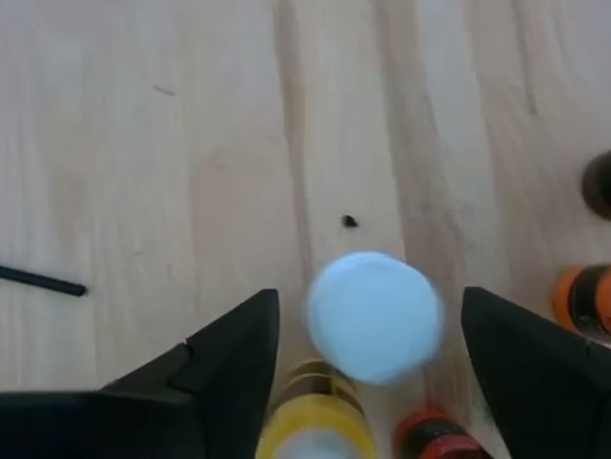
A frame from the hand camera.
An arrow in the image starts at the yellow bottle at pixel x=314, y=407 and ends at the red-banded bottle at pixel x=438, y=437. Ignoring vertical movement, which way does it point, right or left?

right

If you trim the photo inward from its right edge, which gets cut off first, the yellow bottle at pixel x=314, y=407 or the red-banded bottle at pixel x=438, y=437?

the red-banded bottle

